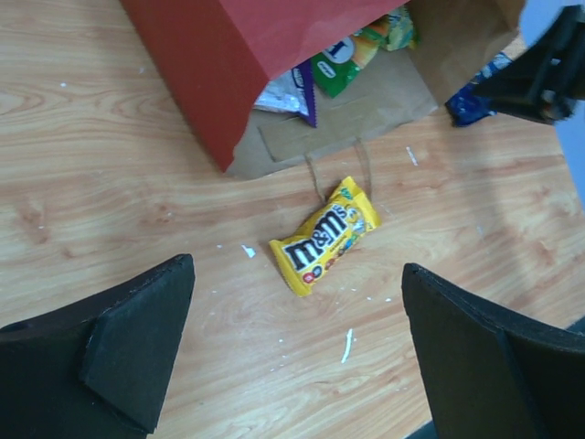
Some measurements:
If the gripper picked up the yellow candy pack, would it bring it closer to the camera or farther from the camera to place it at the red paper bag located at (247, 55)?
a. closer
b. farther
a
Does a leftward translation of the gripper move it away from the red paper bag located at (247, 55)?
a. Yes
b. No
b
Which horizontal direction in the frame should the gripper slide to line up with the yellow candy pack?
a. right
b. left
a
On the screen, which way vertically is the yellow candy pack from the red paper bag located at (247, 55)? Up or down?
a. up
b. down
b
